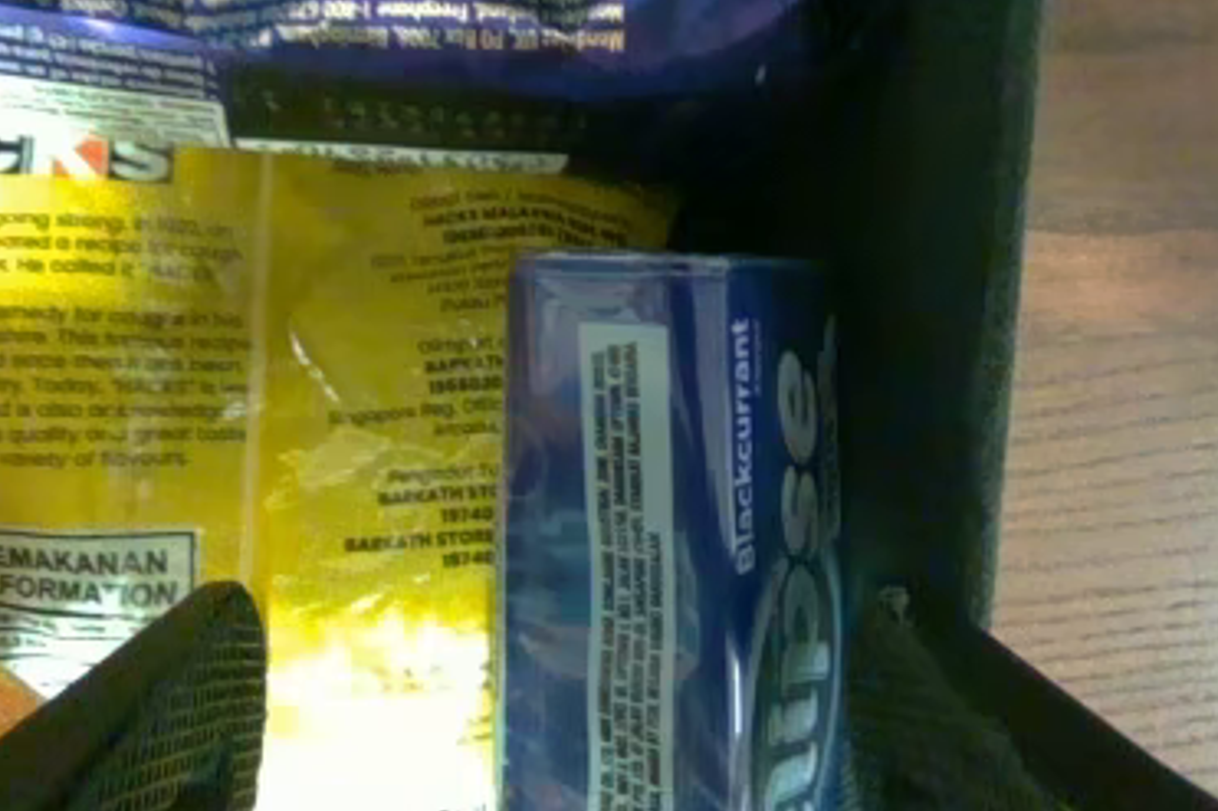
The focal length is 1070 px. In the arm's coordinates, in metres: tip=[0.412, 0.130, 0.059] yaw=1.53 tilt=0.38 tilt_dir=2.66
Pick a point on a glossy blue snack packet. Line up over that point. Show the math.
Glossy blue snack packet: at (674, 605)
Going straight down, the gripper lands at: (549, 658)
Gap right in the picture ≈ 0.009 m
Gap up in the picture ≈ 0.007 m
Picture right, in the arm's axes = (cos(yaw), sin(yaw)) = (cos(1.53), sin(1.53)) = (0.041, 0.999)
Picture up, in the arm's axes = (-sin(yaw), cos(yaw)) = (-0.999, 0.041)
Move = gap right × picture right + gap up × picture up = 0.009 × (0.041, 0.999) + 0.007 × (-0.999, 0.041) = (-0.007, 0.009) m
Goal = tip + move = (0.412, 0.130) + (-0.007, 0.009) = (0.405, 0.139) m
Distance to move = √((-0.007)² + 0.009²) = 0.011 m
Lined up before the move (within 0.02 m)? 0.011 < 0.02, so yes
